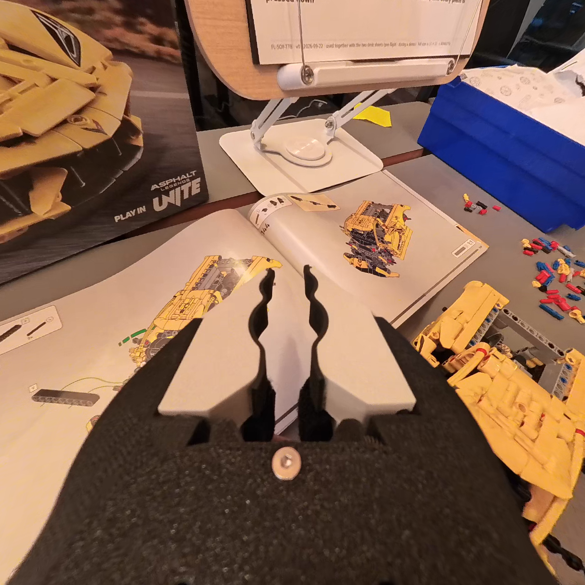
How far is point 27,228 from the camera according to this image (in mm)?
192

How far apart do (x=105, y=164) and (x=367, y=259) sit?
0.246m

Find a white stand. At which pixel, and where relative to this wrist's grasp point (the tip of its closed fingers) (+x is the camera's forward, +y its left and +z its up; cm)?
(300, 158), offset (21.0, -1.2, 18.3)

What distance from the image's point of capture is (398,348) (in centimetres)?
8.2

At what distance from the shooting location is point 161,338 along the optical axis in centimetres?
19.9

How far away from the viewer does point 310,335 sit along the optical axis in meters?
0.195

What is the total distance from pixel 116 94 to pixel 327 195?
0.775 feet

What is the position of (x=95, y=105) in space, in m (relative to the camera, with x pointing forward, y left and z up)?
(0.174, 0.140, 0.133)

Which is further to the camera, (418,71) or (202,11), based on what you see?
(418,71)

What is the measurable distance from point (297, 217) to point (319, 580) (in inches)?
10.16

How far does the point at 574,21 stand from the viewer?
144.69 inches

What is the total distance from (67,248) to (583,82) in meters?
0.749

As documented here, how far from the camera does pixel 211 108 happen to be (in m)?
1.665

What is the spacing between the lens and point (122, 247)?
247mm

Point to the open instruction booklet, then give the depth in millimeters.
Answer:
(316, 253), 240 millimeters

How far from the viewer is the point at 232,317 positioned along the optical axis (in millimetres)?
95

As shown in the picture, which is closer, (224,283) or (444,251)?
(224,283)

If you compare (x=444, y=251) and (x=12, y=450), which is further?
(x=444, y=251)

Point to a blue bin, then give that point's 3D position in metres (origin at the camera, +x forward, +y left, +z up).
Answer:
[506, 158], at (0.364, -0.317, 0.198)

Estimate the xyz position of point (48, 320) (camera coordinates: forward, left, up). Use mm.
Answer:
(196, 195, -22)
